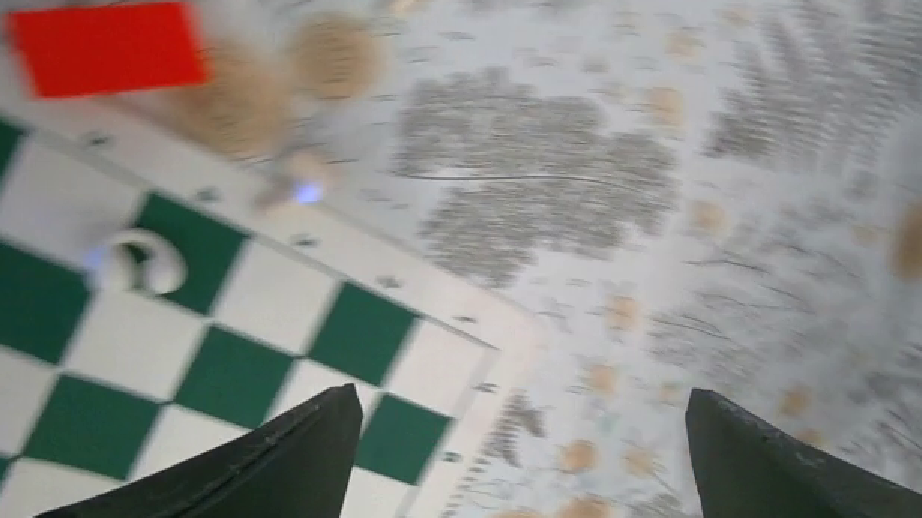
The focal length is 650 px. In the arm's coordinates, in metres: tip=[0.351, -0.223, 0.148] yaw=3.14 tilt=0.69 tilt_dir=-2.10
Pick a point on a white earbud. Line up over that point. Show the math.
White earbud: at (117, 275)
Going straight down, the gripper lands at: (401, 281)
Error right in the image ≈ -0.101 m
Error up in the image ≈ 0.011 m
Image right, in the arm's axes = (cos(yaw), sin(yaw)) = (cos(3.14), sin(3.14)) = (-1.000, 0.002)
Image up, in the arm's axes = (-sin(yaw), cos(yaw)) = (-0.002, -1.000)
Move = error right × image right + error up × image up = -0.101 × (-1.000, 0.002) + 0.011 × (-0.002, -1.000) = (0.101, -0.011) m
Target = tip + move = (0.351, -0.223) + (0.101, -0.011) = (0.452, -0.234) m
Distance to move = √(0.101² + (-0.011)²) = 0.102 m
Already lined up (within 0.02 m)? 0.102 ≥ 0.02, so no
